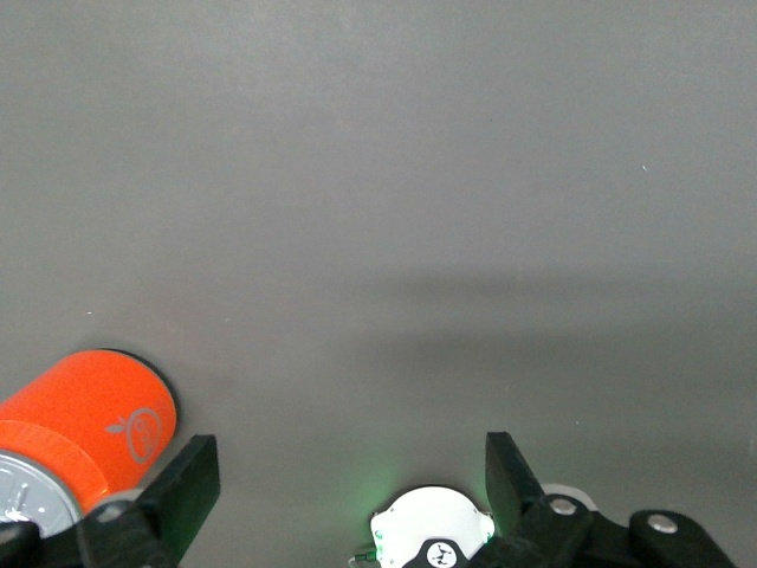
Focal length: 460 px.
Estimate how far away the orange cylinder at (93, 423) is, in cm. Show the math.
Physical size ~ 16.3 cm
Edge pixels: (35, 381), (150, 464)
Size in pixels = sqrt((150 - 35)**2 + (464 - 381)**2) = 142 px
Depth = focal length * physical size / size in pixels = 460 * 16.3 / 142 = 52.8 cm
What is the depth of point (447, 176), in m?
0.542
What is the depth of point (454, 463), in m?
0.670
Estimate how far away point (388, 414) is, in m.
0.645
